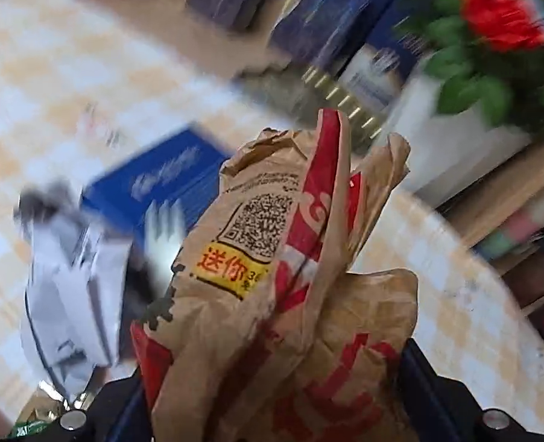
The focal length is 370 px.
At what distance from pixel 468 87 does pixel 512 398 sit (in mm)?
334

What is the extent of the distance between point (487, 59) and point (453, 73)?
0.160ft

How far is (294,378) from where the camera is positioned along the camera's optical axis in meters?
0.088

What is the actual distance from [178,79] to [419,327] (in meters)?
0.371

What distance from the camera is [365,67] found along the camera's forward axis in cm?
61.6

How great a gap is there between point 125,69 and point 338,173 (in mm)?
369

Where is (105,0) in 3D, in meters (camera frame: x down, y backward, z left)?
(-0.400, -0.532, 0.297)

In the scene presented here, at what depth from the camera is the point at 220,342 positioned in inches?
3.22

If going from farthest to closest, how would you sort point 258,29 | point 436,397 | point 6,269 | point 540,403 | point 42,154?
point 258,29 → point 540,403 → point 42,154 → point 6,269 → point 436,397

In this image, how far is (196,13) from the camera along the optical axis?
1.955 ft

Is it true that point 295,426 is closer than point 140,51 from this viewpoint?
Yes

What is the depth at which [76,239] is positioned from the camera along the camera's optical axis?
6.38 inches

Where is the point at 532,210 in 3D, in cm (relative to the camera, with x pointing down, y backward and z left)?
(-2.0, -37.7, -32.0)

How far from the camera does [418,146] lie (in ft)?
1.342

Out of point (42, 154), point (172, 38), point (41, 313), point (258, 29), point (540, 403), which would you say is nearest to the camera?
point (41, 313)

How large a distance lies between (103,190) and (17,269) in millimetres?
80

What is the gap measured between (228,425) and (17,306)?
7.14 inches

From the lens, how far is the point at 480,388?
1.015 ft

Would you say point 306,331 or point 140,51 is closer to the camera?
point 306,331

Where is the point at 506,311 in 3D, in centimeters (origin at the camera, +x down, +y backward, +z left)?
(11.1, -40.1, -30.3)

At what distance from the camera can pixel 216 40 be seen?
56.6 centimetres

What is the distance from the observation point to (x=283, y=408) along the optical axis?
0.091 metres

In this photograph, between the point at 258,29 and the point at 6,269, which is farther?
the point at 258,29
